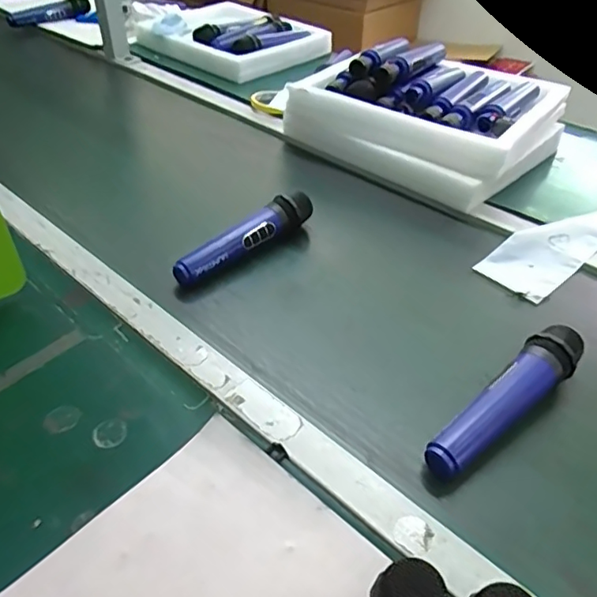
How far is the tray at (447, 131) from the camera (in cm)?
87.4
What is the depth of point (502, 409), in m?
0.476
